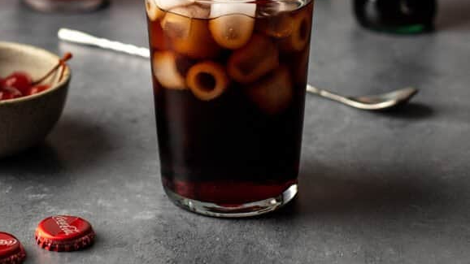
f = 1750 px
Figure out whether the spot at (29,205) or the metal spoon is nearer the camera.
the spot at (29,205)
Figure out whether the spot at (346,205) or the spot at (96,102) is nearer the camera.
the spot at (346,205)
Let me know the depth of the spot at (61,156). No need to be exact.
Roughly 108 cm.
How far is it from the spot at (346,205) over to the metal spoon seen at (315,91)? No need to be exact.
Roughly 18 cm in a straight line.
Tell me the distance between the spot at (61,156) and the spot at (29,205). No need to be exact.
I get 7 cm.
